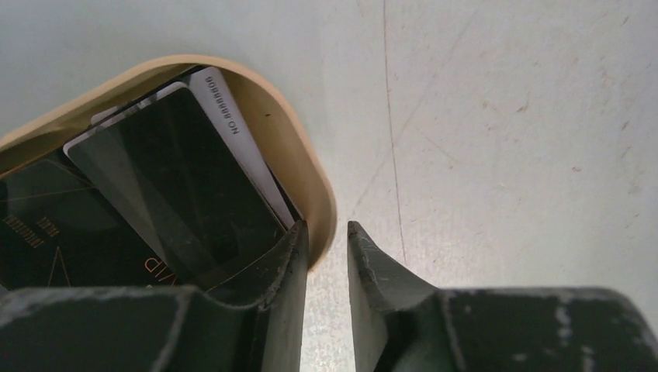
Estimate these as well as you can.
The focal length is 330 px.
> What is the remaining forward travel for the fingers to reach the card holder seen at x=30, y=141? Tell me briefly.
I'd say 1.4cm.
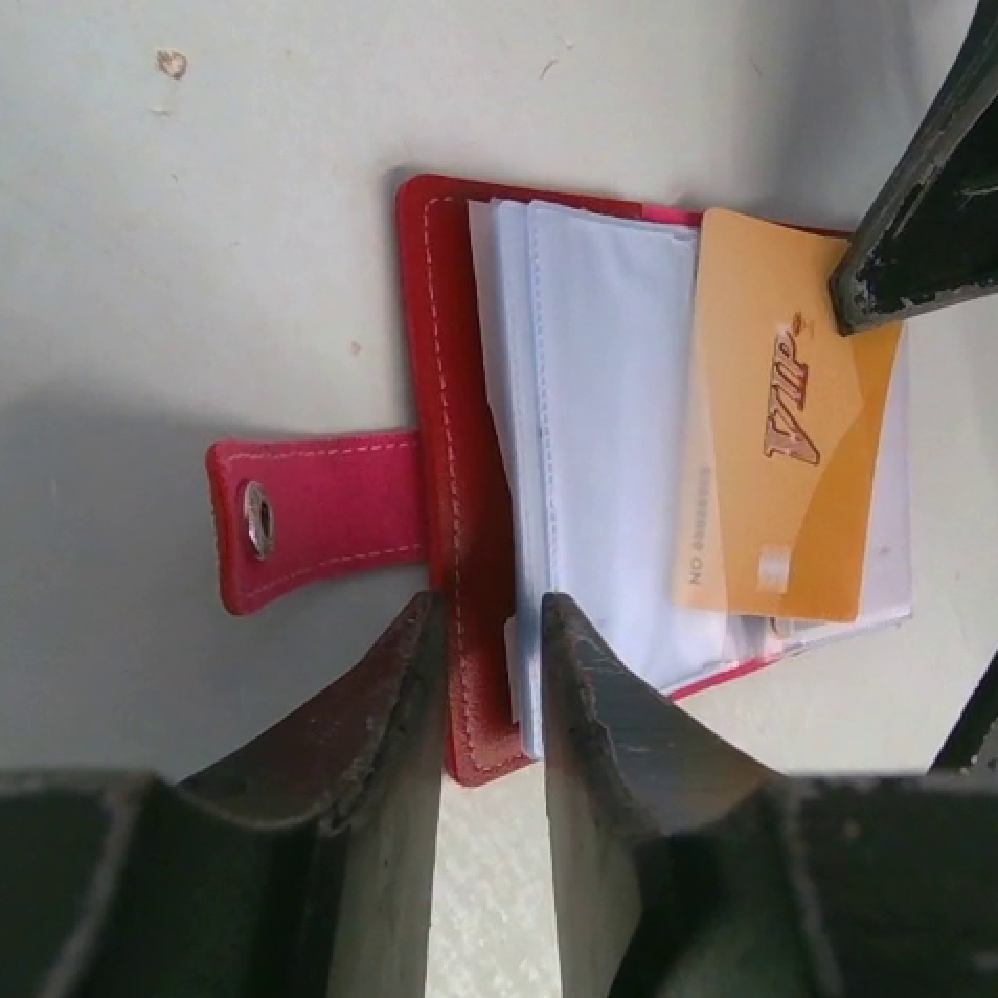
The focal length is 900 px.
> What is the remaining forward travel for the fingers to reach the yellow card seen at x=787, y=396? Tell me briefly.
I'd say 6.2cm.
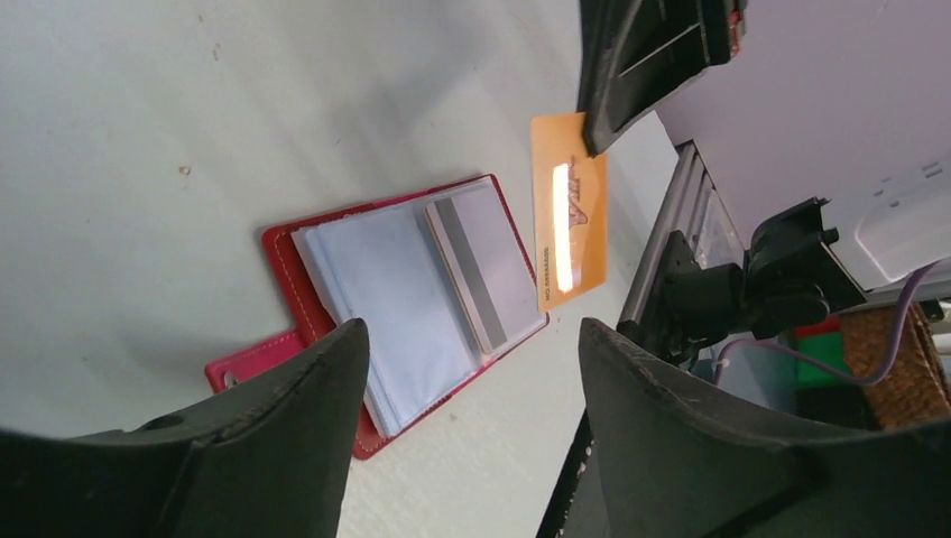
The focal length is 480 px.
> What is the remaining forward travel for the fingers to reach the yellow card seen at x=569, y=174? Tell me briefly.
I'd say 8.8cm.
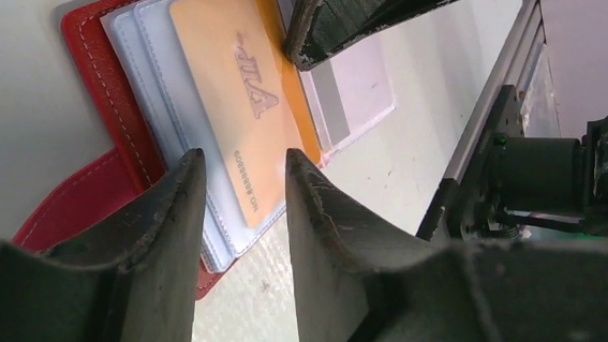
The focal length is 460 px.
> What is the remaining forward travel for the fingers to reach the yellow card seen at x=225, y=18? Tell me briefly.
I'd say 4.5cm.
